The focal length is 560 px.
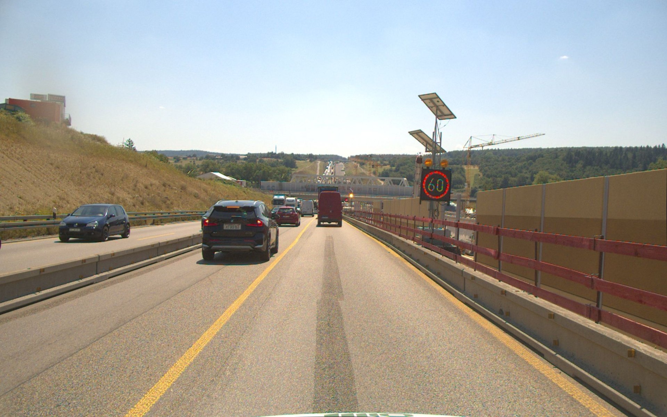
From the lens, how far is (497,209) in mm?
28057

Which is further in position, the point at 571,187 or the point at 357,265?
the point at 571,187

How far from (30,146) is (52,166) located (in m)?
2.90

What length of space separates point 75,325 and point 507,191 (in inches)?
902

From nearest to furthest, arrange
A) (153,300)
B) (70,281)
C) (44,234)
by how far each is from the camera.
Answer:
(153,300) → (70,281) → (44,234)

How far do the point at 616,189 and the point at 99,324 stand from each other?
1487cm

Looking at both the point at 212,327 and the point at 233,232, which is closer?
the point at 212,327

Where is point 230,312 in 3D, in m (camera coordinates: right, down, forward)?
(-1.53, 1.44, 7.93)

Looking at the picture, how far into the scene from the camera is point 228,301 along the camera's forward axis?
885 cm

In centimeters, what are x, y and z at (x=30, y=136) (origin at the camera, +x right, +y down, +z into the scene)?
(-2618, -555, 4758)

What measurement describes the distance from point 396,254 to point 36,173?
3227 cm

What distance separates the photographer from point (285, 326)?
7130 millimetres

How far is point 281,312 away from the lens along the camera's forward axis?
804 cm

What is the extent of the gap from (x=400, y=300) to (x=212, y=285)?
3677 mm

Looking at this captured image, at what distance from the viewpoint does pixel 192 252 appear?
17778mm

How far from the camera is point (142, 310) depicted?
8117 millimetres

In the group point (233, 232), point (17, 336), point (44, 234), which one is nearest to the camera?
point (17, 336)

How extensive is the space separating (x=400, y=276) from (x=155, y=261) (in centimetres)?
635

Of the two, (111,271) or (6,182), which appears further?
(6,182)

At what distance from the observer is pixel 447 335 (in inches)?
270

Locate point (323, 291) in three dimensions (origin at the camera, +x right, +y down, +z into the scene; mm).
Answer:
(-272, 1492, 10234)

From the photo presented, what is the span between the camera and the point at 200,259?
15752mm

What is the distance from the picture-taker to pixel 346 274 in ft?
41.6
